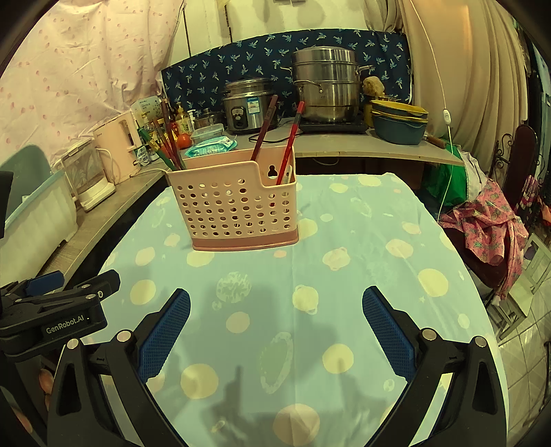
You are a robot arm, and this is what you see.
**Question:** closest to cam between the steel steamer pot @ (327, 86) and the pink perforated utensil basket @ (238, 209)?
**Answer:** The pink perforated utensil basket

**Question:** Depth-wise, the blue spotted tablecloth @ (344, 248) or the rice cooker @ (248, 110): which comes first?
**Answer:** The blue spotted tablecloth

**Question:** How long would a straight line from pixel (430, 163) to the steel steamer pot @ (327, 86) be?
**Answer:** About 20.8 inches

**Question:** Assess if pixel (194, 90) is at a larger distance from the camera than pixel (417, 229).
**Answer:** Yes

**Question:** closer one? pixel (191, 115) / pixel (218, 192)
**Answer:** Pixel (218, 192)

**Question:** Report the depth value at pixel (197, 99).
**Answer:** About 41.9 inches

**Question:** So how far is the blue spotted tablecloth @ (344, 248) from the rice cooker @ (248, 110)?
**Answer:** About 30.4 inches

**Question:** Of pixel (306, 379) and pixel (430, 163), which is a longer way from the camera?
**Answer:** Pixel (430, 163)

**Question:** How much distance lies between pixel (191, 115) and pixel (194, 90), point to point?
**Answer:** About 7.7 inches

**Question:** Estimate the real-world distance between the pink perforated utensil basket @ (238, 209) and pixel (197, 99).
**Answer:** About 46.2 inches

